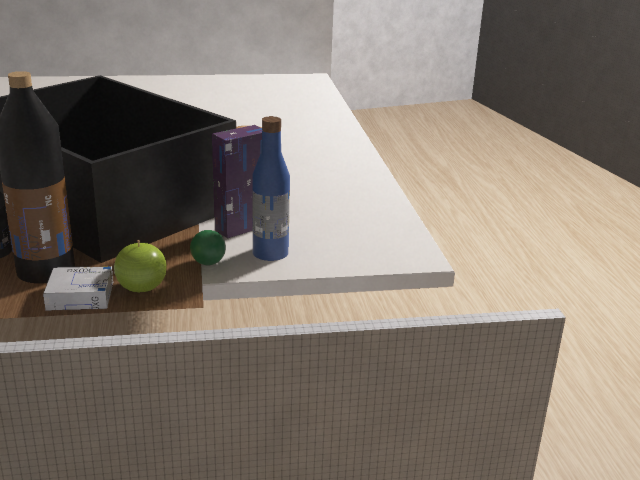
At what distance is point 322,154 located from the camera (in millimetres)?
1753

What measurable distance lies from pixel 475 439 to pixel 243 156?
600 mm

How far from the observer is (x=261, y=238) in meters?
1.292

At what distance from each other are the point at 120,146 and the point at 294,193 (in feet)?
1.285

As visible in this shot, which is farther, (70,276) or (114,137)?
(114,137)

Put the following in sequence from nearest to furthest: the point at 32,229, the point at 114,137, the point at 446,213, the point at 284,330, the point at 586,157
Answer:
1. the point at 284,330
2. the point at 32,229
3. the point at 114,137
4. the point at 446,213
5. the point at 586,157

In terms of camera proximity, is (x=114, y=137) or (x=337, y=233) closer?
(x=337, y=233)

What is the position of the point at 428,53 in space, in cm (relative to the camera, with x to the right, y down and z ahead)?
(60.0, -103.1, 442.3)

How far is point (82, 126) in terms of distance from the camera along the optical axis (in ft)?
5.363

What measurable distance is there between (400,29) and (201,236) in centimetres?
329.6

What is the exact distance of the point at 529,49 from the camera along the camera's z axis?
410.1 centimetres

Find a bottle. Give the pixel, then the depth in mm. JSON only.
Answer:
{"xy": [33, 184], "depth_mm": 1145}

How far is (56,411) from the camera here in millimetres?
882

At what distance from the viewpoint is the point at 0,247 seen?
4.186 ft

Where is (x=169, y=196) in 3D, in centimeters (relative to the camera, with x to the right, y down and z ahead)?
(-25.3, -7.3, 134.5)

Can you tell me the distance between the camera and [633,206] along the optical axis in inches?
131.46

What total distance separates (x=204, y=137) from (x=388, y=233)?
36.1cm

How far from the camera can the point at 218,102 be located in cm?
206.6
